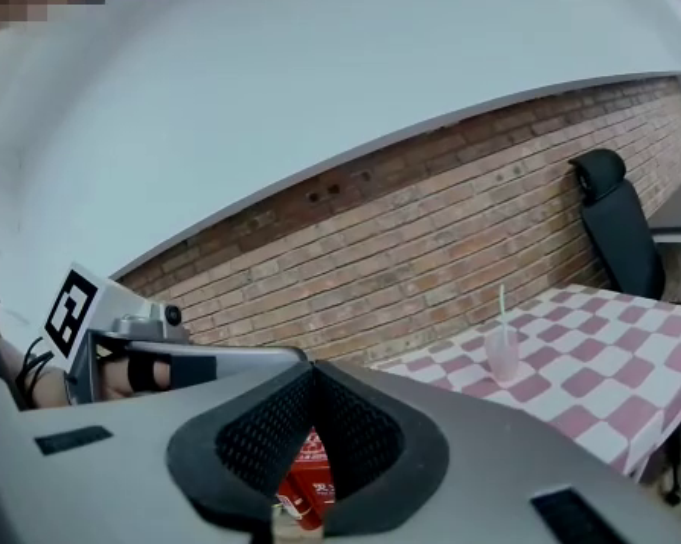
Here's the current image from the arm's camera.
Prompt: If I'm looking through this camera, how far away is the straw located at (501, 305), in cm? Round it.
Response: About 52 cm

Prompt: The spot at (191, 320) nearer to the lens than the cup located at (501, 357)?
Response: Nope

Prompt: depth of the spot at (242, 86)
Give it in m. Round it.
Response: About 0.59 m

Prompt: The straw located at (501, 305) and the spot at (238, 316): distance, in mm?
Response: About 869 mm

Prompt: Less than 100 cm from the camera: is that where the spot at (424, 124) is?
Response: Yep

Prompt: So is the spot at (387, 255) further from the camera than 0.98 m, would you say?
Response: Nope

